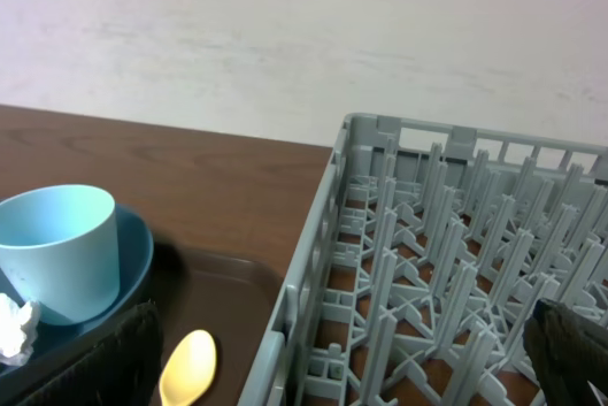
### What lateral correction lines the TCP up with the spoon at x=186, y=376?
Left by 9.9cm.

### What distance separates the white tissue at x=5, y=335 from the camera?
22.0cm.

### What is the up/down distance the TCP must travel in the tool frame to align with the white tissue at x=5, y=335?
Down by 9.5cm.

### With respect to the gripper, is the white tissue at x=5, y=335 located on the left or on the right?
Left.

### Would you need to slide right to line up with the cup at x=46, y=232?
No.

